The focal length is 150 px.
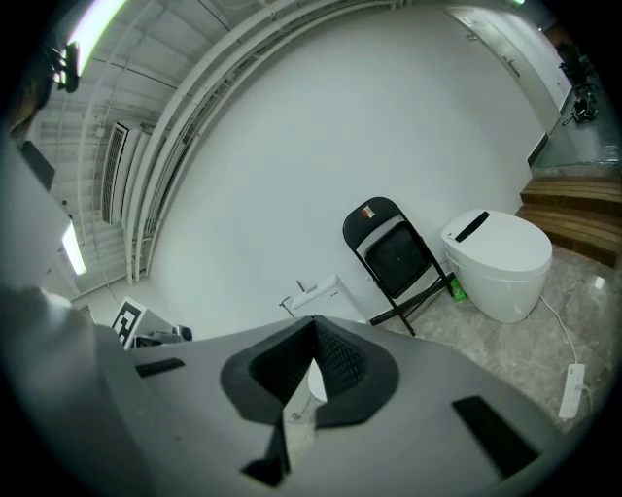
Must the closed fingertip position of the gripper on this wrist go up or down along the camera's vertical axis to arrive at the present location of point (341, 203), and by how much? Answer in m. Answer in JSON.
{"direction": "up", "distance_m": 0.366}

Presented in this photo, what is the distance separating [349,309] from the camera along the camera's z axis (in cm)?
88.5

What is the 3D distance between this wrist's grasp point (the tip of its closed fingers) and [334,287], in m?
0.81

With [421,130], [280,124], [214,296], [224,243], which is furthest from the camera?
[214,296]

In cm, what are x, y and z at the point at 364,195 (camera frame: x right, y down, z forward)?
(39.7, -36.4, 102.0)

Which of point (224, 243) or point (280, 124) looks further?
point (224, 243)

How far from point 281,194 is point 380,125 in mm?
948

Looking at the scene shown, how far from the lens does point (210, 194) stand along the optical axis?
1.31m

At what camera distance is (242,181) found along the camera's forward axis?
119.8 cm

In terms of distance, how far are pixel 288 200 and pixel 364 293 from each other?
1.02 m

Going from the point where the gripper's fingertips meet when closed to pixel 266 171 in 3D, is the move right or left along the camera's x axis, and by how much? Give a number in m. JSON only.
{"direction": "left", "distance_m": 0.367}

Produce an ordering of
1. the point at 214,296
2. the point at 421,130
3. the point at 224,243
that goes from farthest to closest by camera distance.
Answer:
the point at 214,296 → the point at 224,243 → the point at 421,130

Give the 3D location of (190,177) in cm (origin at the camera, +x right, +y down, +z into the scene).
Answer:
(-139.1, -77.8, 131.4)

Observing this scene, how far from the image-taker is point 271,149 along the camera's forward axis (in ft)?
3.54

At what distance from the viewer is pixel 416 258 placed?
96.1cm

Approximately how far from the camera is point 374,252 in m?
0.95

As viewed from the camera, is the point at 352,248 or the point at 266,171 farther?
the point at 266,171

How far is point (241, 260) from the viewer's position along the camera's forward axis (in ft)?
4.60

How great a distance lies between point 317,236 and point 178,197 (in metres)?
1.81

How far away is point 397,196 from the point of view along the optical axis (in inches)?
38.01

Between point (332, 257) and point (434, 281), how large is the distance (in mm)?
927

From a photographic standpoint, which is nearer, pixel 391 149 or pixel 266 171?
pixel 391 149

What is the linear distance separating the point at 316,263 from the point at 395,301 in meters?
0.78

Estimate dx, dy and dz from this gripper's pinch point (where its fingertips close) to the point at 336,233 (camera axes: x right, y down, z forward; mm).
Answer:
(206, -142, 1025)

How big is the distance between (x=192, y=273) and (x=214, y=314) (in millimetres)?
673

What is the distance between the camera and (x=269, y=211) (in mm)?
1209

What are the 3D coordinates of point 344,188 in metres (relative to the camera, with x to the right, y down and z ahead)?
(0.248, -0.418, 1.041)
